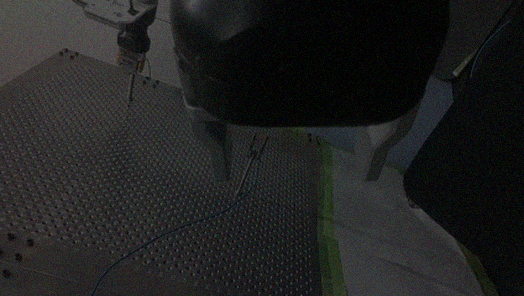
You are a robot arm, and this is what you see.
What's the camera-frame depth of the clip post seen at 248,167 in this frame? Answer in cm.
81.7cm
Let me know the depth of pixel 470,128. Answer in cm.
100.3cm
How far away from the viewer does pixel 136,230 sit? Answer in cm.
68.4cm
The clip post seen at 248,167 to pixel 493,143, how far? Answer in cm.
63.3cm
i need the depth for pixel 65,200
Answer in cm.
68.5cm
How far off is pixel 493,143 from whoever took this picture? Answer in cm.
95.7cm
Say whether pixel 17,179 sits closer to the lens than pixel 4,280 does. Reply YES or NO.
NO
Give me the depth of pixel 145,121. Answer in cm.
95.8cm
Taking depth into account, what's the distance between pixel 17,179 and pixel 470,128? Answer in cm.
105.1cm
